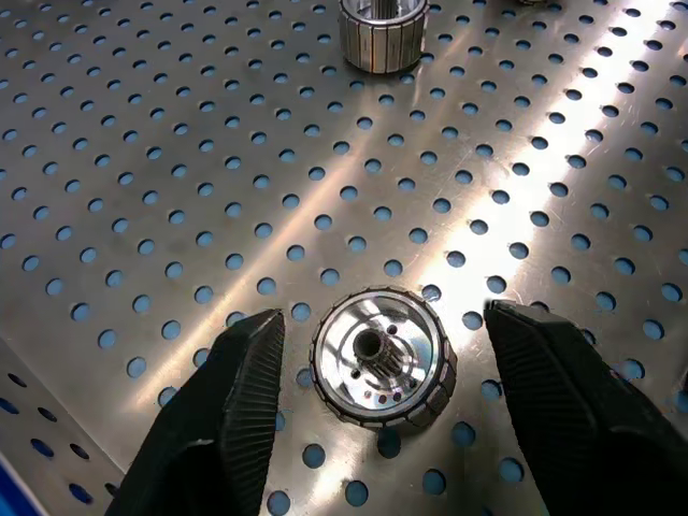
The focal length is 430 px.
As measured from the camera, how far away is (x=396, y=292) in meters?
0.125

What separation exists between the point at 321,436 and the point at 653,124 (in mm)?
184

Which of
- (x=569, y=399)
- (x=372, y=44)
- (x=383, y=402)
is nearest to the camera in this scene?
(x=569, y=399)

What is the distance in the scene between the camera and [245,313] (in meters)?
0.155

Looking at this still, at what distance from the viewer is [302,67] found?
20.6 centimetres

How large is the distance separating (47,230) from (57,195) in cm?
1.8

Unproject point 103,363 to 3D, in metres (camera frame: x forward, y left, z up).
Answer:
(0.152, 0.087, -0.037)

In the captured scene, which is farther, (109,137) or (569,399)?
(109,137)

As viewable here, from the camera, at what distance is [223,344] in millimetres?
82

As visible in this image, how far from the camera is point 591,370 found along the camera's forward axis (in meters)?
0.069

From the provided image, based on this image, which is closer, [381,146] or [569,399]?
[569,399]

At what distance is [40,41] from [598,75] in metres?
0.291

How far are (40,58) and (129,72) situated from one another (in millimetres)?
58

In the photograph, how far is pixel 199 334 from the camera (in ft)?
0.505

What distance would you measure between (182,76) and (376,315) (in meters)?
0.166

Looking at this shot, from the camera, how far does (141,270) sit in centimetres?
16.7

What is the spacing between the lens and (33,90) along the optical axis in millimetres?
217

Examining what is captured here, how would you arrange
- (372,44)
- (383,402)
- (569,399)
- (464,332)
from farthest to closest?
(372,44) > (464,332) > (383,402) > (569,399)

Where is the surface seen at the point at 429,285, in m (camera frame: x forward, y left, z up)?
(0.152, -0.030, -0.009)

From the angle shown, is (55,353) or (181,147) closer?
(55,353)

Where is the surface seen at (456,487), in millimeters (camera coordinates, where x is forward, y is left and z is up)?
(122, -32, -66)

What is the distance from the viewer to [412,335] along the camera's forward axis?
118mm

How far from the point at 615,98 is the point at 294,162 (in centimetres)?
14.3
